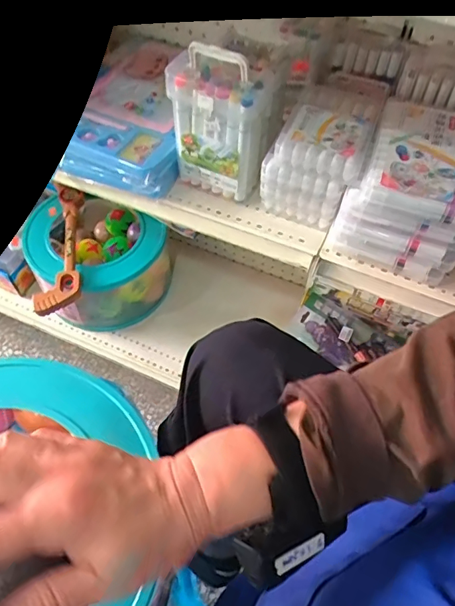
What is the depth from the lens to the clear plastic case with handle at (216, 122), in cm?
63.6
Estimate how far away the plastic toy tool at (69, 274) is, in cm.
102.3
